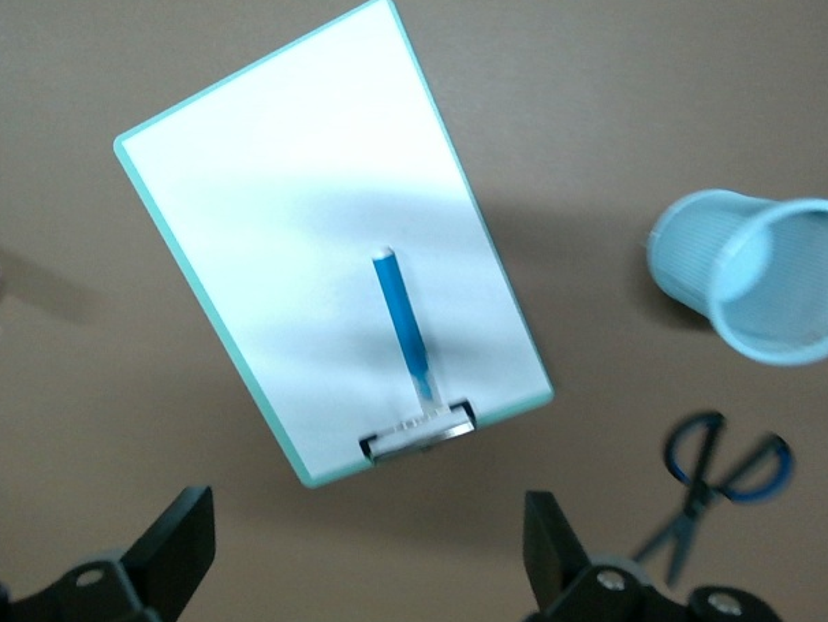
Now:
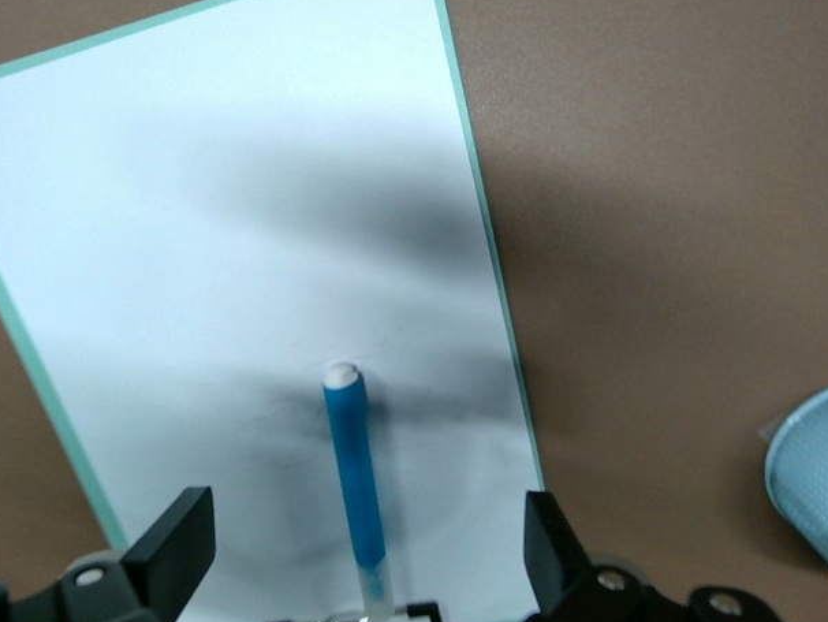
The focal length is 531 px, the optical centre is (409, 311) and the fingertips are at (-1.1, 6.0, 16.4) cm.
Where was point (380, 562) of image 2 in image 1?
[426, 372]
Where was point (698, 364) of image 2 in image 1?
[592, 210]
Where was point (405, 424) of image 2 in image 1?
[426, 279]
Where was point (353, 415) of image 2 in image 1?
[393, 276]
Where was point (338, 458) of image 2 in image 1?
[388, 307]
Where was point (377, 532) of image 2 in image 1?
[421, 348]
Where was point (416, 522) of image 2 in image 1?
[444, 344]
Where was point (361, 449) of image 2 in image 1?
[402, 295]
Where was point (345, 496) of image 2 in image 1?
[396, 329]
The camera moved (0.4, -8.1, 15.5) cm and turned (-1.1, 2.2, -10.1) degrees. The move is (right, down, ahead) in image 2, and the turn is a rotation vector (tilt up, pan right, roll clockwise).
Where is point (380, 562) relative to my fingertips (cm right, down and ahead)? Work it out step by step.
Match in image 1: (426, 372)
Lens distortion: small
Without the rotation = (426, 372) rotated by (1.1, -2.2, 10.1) degrees = (396, 362)
Shift in y = 362 − 562 = -200 px
Pixels from centre = 362 − 311 = 51 px
Depth = (focal length × move down − pixels from centre × move ahead) / shift = (531 × (-8.1) − 51 × 15.5) / (-200) = (-4301.1 − 790.5) / (-200) = -5091.6 / (-200) = 25.5 cm
Right of the camera = (x − centre x) × depth / focal length = (380 − 409) × 25.5 / 531 = -1.4 cm
Down from the camera = (y − centre y) × depth / focal length = (562 − 311) × 25.5 / 531 = 12.1 cm
From the fingertips = (right, down, depth) − fingertips = (-1.4, 12.1, 25.5) − (-1.1, 6.0, 16.4) = (-0.3, 6.1, 9.1) cm
Between the fingers? no
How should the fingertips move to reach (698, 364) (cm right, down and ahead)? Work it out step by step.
Match in image 1: (592, 210)
Lens distortion: small
Without the rotation = (592, 210) rotated by (1.1, -2.2, 10.1) degrees = (586, 232)
Shift in y = 232 − 364 = -132 px
Pixels from centre = 232 − 311 = -79 px
Depth = (focal length × move down − pixels from centre × move ahead) / shift = (531 × (-8.1) − (-79) × 15.5) / (-132) = (-4301.1 − (-1224.5)) / (-132) = -3076.6 / (-132) = 23.3 cm
Right of the camera = (x − centre x) × depth / focal length = (698 − 409) × 23.3 / 531 = 12.7 cm
Down from the camera = (y − centre y) × depth / focal length = (364 − 311) × 23.3 / 531 = 2.3 cm
From the fingertips = (right, down, depth) − fingertips = (12.7, 2.3, 23.3) − (-1.1, 6.0, 16.4) = (13.8, -3.7, 6.9) cm
Between the fingers? no
